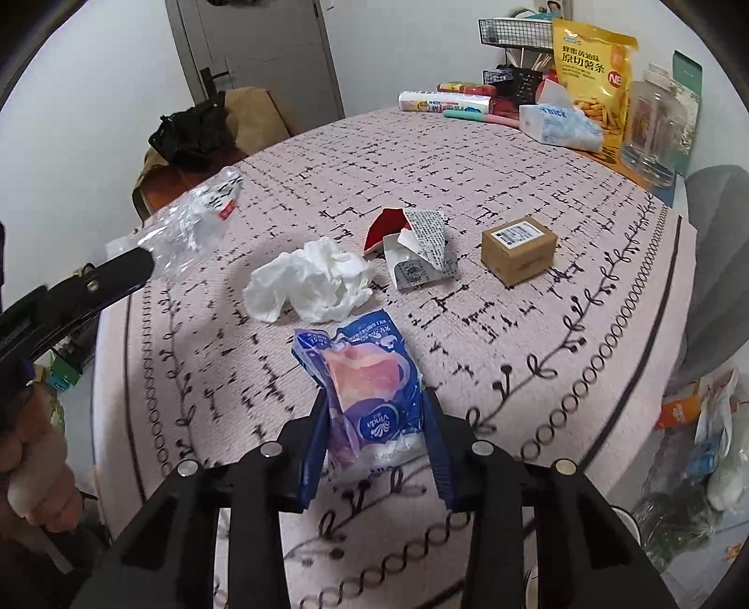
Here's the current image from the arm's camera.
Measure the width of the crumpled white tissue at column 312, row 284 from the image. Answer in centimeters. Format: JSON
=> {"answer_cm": 4.6}
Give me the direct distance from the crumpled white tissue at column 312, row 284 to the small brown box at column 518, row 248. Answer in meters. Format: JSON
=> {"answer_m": 0.126}
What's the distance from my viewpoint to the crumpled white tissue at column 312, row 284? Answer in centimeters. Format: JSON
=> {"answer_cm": 16.0}
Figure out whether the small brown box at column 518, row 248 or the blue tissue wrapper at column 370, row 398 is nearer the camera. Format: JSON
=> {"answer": "blue tissue wrapper"}
